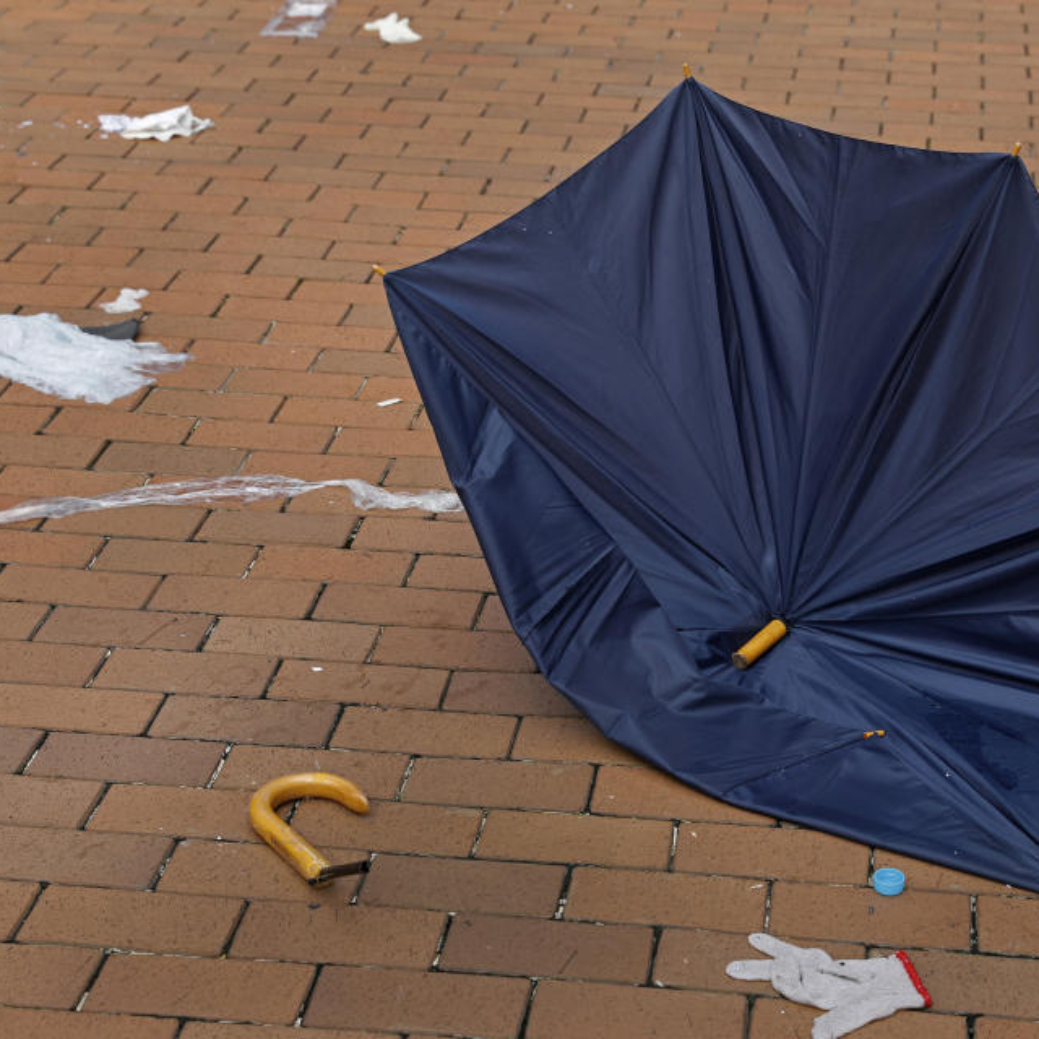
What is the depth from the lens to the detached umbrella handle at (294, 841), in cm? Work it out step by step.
Edge pixels: (248, 811), (369, 811)
Physical span across the line of sight ≈ 23.7 cm
Apparent span = 369 - 248 = 121 px
Focal length ≈ 1620 px
Distance from the camera = focal length * physical span / apparent span = 1620 * 23.7 / 121 = 317.3 cm
